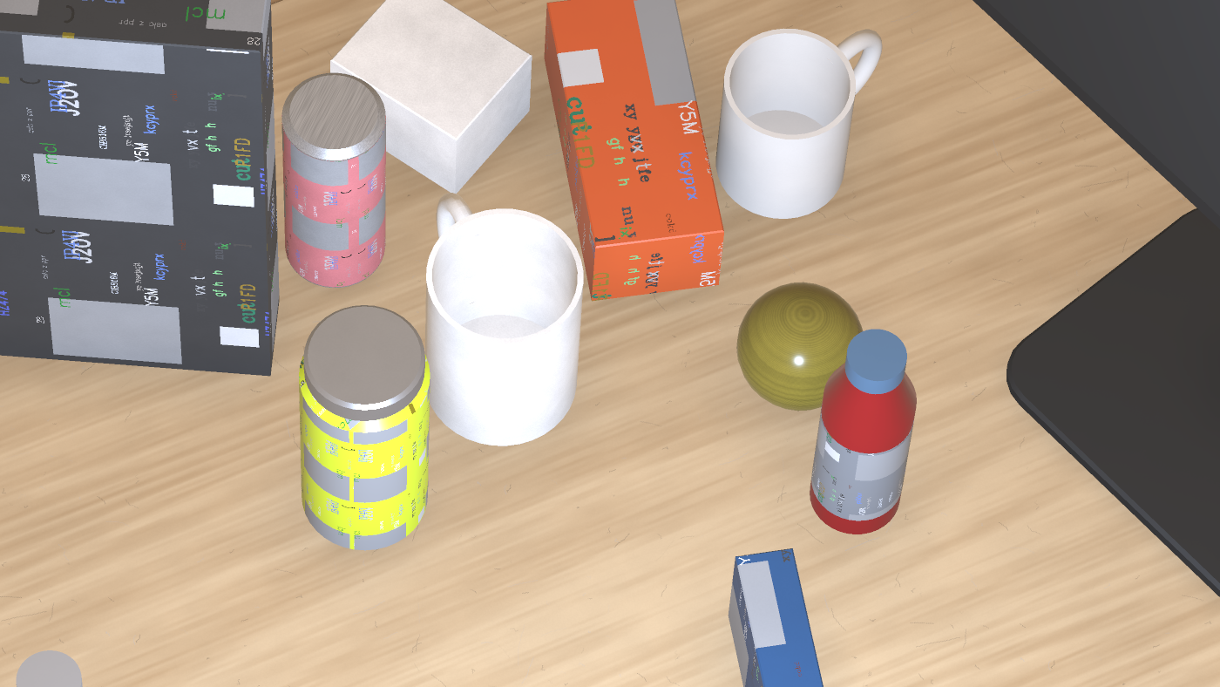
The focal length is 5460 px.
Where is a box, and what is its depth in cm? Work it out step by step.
Pixel: (633, 146)
Endpoints: (564, 157), (702, 130)
Apparent size = √((702 − 564)² + (157 − 130)²) = 141 px
Actual size ≈ 7.6 cm
Depth = focal length × actual size / apparent size = 5460 × 7.6 / 141 = 294.3 cm
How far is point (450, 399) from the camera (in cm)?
281.7
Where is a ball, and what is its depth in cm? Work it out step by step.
Pixel: (795, 343)
Endpoints: (763, 397), (823, 286)
Apparent size = √((823 − 763)² + (397 − 286)²) = 126 px
Actual size ≈ 6.5 cm
Depth = focal length × actual size / apparent size = 5460 × 6.5 / 126 = 281.7 cm
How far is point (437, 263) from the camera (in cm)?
278.3
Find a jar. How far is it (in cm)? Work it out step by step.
Pixel: (364, 427)
Endpoints: (300, 427), (429, 427)
Apparent size = 429 − 300 = 129 px
Actual size ≈ 6.4 cm
Depth = focal length × actual size / apparent size = 5460 × 6.4 / 129 = 270.9 cm
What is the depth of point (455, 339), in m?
2.762
